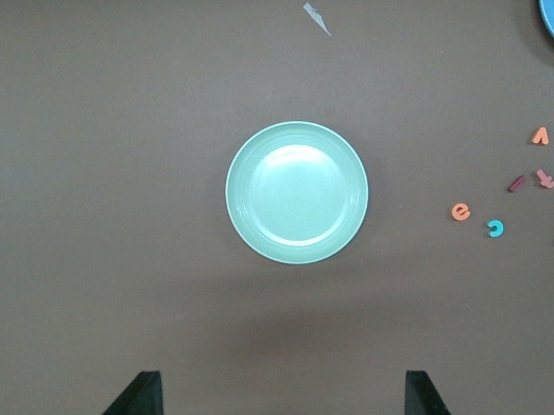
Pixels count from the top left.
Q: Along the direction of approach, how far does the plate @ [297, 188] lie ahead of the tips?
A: It's 43.3 cm.
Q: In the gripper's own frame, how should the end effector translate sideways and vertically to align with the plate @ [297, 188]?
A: You'd move 1.0 cm left and 7.6 cm up.
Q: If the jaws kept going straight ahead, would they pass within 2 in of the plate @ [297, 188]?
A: No
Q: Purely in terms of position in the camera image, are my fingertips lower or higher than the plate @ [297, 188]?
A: The fingertips are lower in the camera image.
